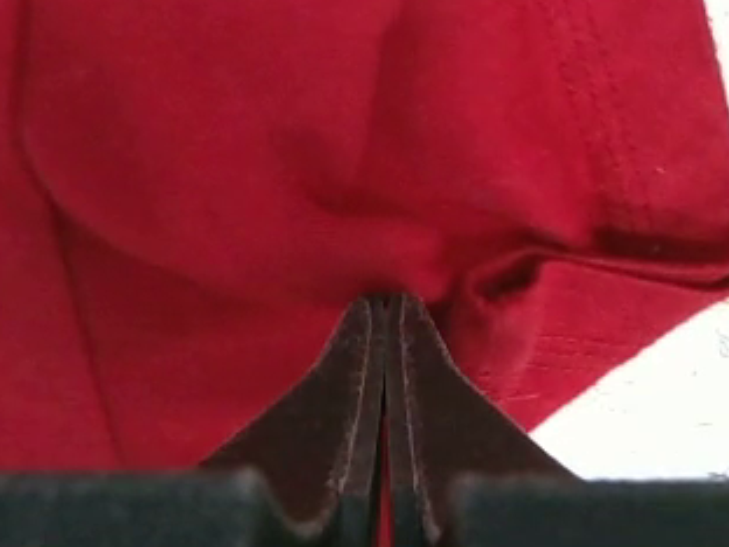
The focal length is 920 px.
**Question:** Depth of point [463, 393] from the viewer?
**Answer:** About 102 millimetres.

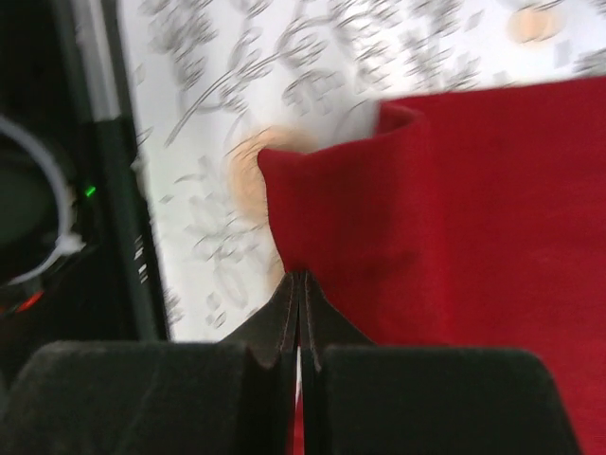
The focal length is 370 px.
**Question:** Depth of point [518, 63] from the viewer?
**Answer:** About 129 millimetres.

